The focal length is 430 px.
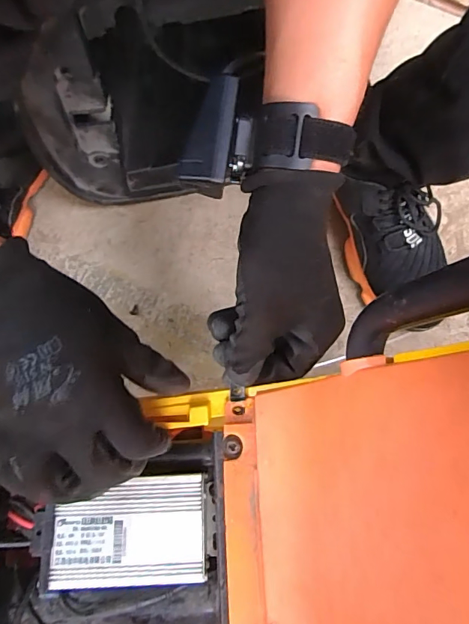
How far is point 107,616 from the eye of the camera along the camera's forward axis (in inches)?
11.22

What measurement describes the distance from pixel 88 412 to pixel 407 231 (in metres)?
0.371

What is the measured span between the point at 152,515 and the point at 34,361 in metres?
0.133

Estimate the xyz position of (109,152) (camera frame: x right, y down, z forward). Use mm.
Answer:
(-132, -169, 458)

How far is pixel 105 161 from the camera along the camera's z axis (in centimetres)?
47.3

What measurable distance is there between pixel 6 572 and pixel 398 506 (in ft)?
0.955

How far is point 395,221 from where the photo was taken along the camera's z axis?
451 mm

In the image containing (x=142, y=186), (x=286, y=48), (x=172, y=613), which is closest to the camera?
(x=286, y=48)

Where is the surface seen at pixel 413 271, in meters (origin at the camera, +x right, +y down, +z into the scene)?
(0.194, -0.043, 0.469)

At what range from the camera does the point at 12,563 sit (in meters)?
0.308

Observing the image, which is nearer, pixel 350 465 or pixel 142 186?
pixel 350 465

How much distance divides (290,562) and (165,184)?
41.9 centimetres

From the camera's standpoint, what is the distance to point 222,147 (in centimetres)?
26.3

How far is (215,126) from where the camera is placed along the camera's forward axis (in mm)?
264

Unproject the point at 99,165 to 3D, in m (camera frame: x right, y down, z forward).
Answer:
(-0.147, -0.159, 0.473)

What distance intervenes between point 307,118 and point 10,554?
1.148 feet

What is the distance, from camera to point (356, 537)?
18.2cm

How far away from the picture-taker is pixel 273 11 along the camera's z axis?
0.240 m

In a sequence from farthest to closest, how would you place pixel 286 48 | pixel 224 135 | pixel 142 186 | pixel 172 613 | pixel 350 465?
pixel 142 186, pixel 172 613, pixel 224 135, pixel 286 48, pixel 350 465

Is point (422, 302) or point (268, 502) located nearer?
point (422, 302)

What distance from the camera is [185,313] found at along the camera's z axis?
51.2 centimetres

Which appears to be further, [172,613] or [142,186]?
[142,186]

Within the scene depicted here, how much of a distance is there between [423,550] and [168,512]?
19.8 cm
